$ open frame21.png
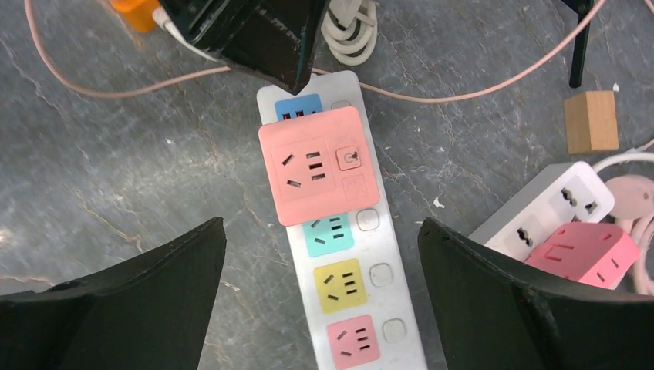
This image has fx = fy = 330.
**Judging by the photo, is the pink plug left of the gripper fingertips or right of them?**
right

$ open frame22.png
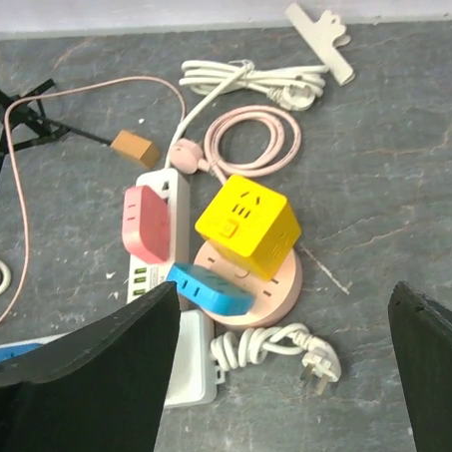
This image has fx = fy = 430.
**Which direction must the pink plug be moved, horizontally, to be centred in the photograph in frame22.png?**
right

